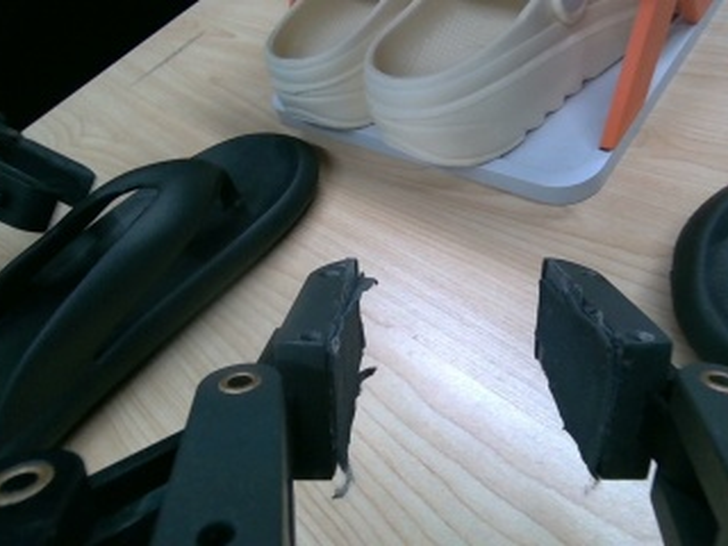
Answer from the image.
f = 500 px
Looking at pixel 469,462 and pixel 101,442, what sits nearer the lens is pixel 469,462.
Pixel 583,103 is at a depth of 9.8 in.
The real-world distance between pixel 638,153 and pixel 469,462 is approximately 6.7 in.
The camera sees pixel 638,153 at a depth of 9.2 in.
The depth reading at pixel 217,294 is 11.1 in.
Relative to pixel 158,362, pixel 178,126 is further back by 5.5 in.
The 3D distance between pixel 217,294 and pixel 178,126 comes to 7.6 in.
